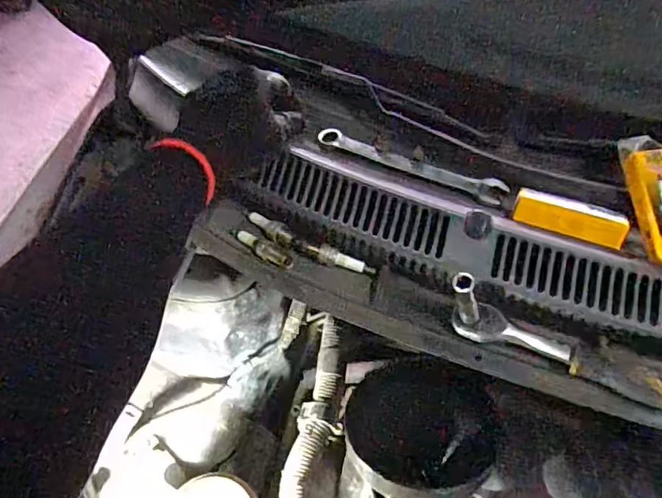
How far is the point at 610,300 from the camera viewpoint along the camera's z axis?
402 mm

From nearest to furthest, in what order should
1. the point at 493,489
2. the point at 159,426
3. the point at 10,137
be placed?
1. the point at 493,489
2. the point at 159,426
3. the point at 10,137

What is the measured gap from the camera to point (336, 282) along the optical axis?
0.471 meters

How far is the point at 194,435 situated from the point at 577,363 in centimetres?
41.7

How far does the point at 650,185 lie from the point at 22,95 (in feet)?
7.720

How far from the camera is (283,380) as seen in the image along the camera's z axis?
0.756m

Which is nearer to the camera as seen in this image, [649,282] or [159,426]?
[649,282]

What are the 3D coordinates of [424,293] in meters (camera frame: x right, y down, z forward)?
(0.079, 0.038, 0.452)

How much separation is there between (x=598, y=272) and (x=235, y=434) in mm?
448

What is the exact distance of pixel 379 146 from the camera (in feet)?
1.641

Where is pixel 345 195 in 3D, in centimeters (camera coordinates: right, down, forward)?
(1.2, -4.5, 45.9)

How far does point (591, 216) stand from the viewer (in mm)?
433

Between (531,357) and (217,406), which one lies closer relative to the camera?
(531,357)

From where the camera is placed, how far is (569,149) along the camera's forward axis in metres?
0.479

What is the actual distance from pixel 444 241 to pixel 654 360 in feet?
0.570

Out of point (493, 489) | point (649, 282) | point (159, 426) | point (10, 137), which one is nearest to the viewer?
point (649, 282)

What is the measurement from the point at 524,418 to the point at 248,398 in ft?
1.087

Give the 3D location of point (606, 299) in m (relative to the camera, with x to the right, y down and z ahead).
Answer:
(0.208, 0.038, 0.403)

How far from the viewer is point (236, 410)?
653 mm

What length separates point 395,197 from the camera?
1.470 feet

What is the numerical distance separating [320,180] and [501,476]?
0.329 meters

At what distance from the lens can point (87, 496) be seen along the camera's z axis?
55.3 centimetres

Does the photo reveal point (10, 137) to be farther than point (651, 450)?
Yes
